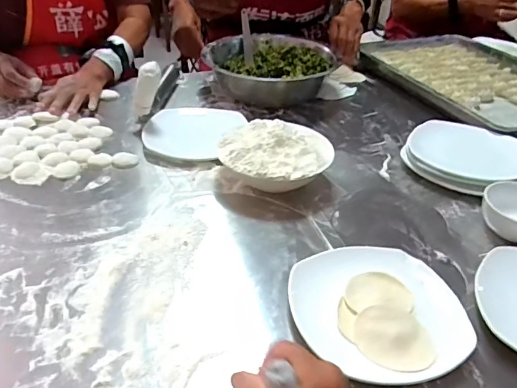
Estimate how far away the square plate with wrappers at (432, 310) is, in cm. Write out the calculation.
Opposite edges: (291, 315), (467, 315)
Actual size ≈ 19.0 cm
Size in pixels = 467 - 291 = 176 px
Focal length ≈ 470 px
Depth = focal length · actual size / size in pixels = 470 · 19.0 / 176 = 50.7 cm
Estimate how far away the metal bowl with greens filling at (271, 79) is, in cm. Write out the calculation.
Opposite edges: (202, 62), (337, 62)
Actual size ≈ 28.6 cm
Size in pixels = 337 - 202 = 135 px
Depth = focal length · actual size / size in pixels = 470 · 28.6 / 135 = 99.6 cm
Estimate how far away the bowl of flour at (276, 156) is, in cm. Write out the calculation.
Opposite edges: (220, 141), (329, 167)
Actual size ≈ 16.9 cm
Size in pixels = √((329 - 220)² + (167 - 141)²) = 112 px
Depth = focal length · actual size / size in pixels = 470 · 16.9 / 112 = 70.9 cm
